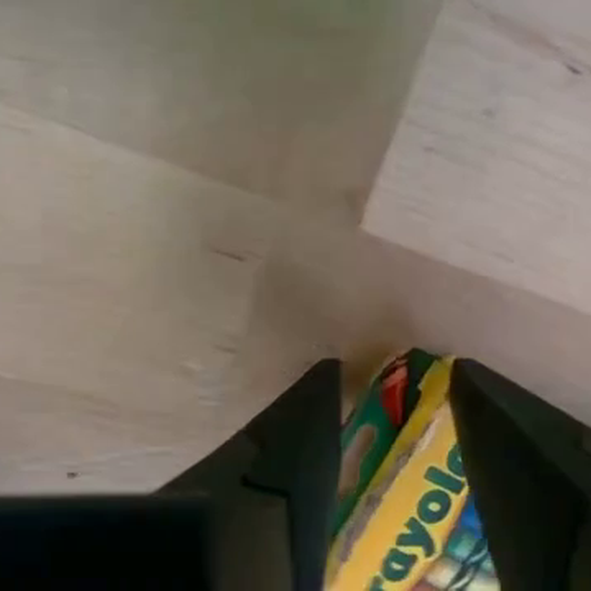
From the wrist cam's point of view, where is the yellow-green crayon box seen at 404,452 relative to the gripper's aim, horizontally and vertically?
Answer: left 0.001 m / down 0.011 m
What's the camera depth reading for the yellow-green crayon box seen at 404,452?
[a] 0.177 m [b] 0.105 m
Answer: [b] 0.105 m
